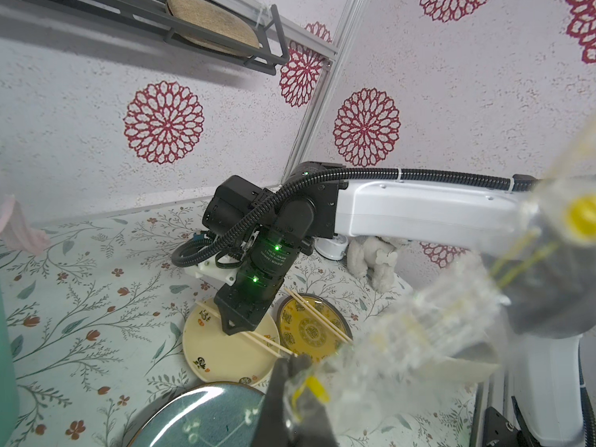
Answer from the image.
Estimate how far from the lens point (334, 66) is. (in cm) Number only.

76.6

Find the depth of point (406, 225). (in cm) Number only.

26.1

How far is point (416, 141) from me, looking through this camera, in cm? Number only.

69.3

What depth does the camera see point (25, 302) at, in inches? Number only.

14.2

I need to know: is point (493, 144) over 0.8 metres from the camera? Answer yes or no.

No.

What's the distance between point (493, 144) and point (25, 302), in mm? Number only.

879

